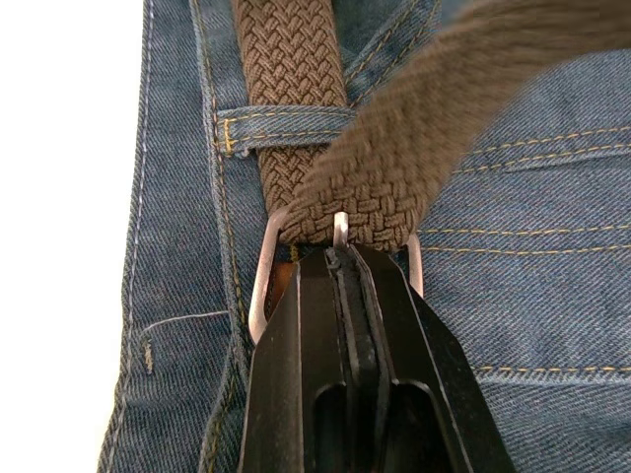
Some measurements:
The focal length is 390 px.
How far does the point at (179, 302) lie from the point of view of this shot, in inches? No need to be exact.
4 in
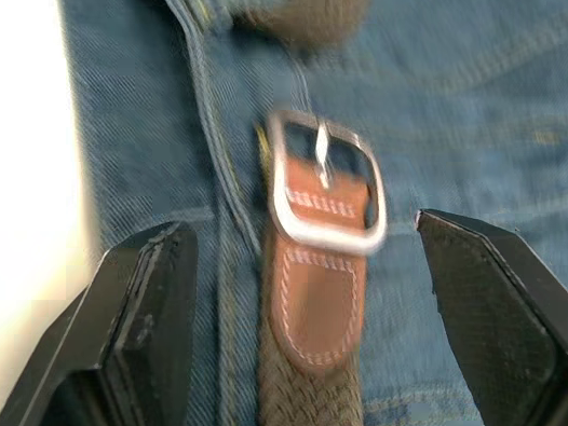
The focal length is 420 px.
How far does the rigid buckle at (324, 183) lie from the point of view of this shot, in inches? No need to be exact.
5 in
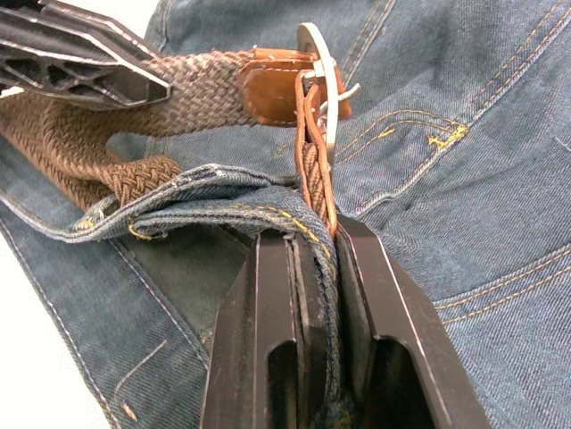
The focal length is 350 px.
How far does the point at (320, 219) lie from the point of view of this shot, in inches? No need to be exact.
3 in
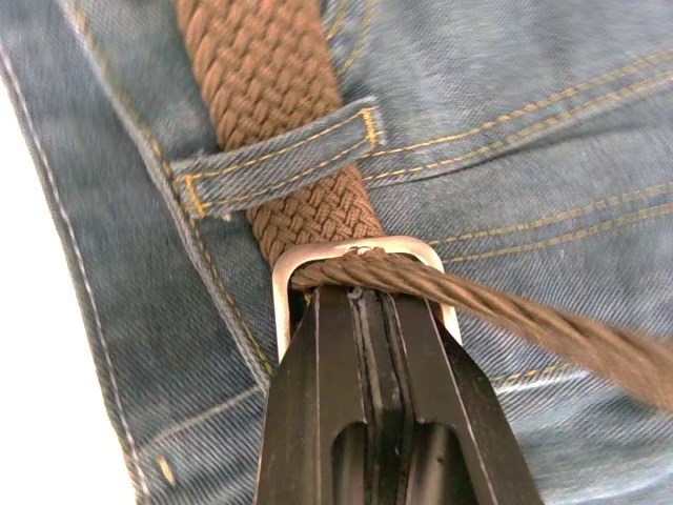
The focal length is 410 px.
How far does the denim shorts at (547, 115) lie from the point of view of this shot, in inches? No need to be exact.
5 in
